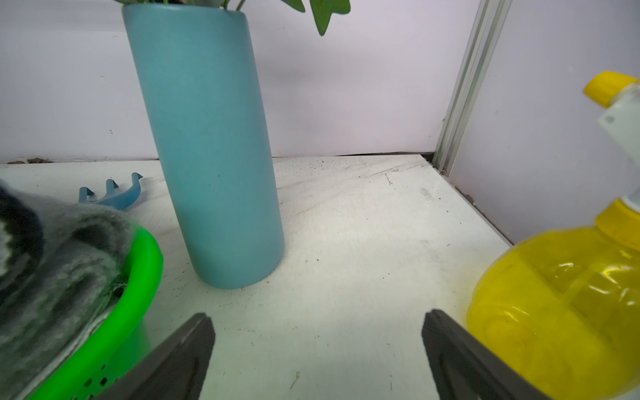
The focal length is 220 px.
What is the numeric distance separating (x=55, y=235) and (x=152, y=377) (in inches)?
3.89

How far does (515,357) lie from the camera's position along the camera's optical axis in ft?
0.543

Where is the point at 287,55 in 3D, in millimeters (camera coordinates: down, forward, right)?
(-225, 383, -50)

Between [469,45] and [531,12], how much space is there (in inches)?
3.44

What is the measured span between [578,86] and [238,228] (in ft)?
1.384

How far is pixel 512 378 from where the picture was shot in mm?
61

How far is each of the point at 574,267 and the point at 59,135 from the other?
2.313 ft

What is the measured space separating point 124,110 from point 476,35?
2.086 ft

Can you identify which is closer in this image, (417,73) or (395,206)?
(395,206)

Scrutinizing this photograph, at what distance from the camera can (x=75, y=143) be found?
422mm

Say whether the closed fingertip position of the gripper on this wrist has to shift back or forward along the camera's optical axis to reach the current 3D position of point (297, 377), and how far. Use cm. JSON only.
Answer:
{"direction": "forward", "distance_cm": 7.8}

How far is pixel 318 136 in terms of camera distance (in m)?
0.465

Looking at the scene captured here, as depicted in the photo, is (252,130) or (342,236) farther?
(342,236)

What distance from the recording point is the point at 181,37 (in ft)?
0.437

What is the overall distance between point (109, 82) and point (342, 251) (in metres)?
0.464

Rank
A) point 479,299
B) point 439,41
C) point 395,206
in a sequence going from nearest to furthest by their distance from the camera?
point 479,299, point 395,206, point 439,41

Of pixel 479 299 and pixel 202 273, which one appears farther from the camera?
pixel 202 273

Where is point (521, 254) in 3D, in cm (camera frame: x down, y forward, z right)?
(4.0, 16.5, 15.1)

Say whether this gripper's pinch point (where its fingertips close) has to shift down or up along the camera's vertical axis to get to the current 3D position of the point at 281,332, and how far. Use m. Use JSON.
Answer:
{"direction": "down", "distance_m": 0.062}

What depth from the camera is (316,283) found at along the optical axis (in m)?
0.237

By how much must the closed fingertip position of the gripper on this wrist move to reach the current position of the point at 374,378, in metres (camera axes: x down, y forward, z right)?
(0.081, 0.078, 0.044)

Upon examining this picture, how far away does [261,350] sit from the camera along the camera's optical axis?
0.614 ft

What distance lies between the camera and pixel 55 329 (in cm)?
10.9

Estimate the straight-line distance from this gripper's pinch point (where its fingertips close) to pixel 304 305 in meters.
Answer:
0.133

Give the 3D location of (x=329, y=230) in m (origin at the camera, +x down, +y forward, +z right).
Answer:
(0.042, 0.301, 0.017)

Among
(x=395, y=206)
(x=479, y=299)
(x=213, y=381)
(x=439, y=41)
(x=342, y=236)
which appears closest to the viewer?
(x=213, y=381)

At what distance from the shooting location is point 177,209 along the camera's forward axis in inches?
7.40
